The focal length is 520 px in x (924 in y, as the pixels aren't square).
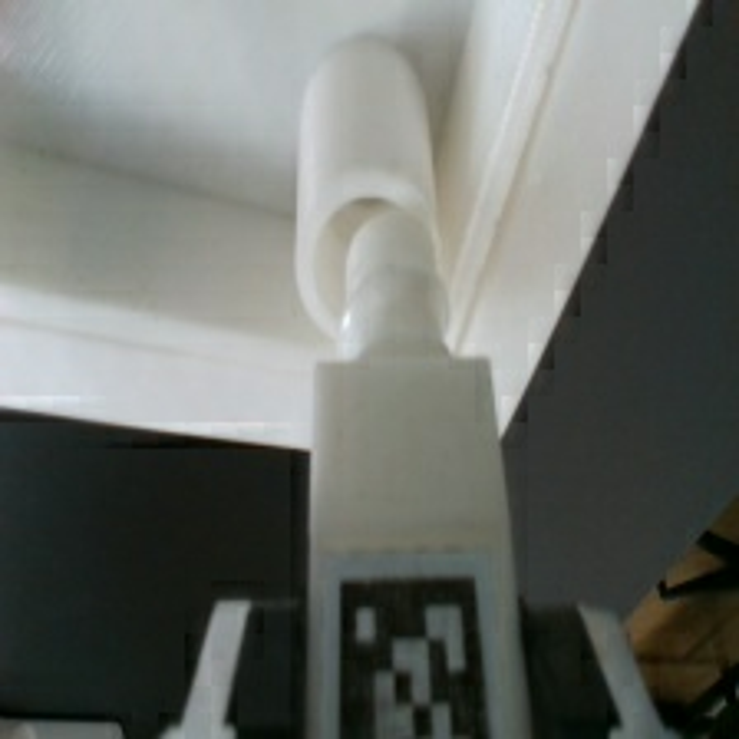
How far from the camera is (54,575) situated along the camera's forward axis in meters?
0.239

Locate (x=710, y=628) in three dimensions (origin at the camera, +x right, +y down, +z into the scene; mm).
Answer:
(1016, 451, 1578)

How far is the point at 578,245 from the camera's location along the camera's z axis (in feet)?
0.390

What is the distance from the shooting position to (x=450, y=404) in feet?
0.255

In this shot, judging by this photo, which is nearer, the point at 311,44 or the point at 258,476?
the point at 311,44

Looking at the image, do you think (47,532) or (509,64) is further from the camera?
(47,532)

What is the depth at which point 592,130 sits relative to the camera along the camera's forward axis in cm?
10.6

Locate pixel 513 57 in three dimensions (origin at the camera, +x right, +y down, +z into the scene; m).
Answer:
(0.027, -0.034, 0.103)

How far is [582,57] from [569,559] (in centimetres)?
19.0

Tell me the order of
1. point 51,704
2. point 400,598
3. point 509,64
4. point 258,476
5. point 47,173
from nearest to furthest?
point 400,598, point 509,64, point 47,173, point 258,476, point 51,704

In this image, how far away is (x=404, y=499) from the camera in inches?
2.88

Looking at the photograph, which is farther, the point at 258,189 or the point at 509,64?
the point at 258,189

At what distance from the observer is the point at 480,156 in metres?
0.115

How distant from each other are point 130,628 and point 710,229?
27.2 centimetres

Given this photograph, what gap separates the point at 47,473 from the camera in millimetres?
201

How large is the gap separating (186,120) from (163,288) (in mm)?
24

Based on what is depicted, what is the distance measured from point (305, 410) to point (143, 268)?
0.044m

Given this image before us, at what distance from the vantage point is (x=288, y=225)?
14.2 cm

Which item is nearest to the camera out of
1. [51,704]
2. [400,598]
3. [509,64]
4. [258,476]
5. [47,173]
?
[400,598]

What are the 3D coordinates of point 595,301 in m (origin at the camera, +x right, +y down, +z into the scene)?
(0.073, -0.012, 0.173)

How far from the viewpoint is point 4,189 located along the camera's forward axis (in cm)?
12.5

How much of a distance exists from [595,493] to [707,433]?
0.045 metres

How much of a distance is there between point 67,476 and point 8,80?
4.19 inches
